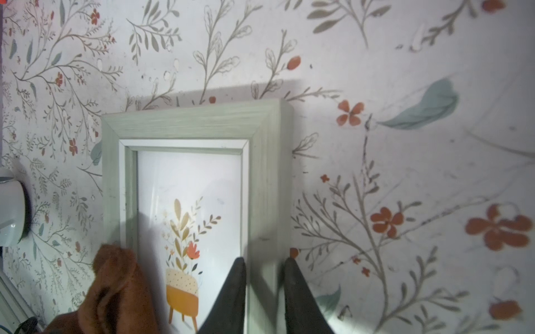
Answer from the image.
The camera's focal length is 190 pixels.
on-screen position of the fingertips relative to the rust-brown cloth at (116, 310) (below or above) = above
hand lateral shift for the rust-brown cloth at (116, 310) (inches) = 4.1 left
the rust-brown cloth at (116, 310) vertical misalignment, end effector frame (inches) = 2.2 down
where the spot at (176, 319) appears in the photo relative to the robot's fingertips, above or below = below
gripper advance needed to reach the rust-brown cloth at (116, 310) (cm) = 1.1
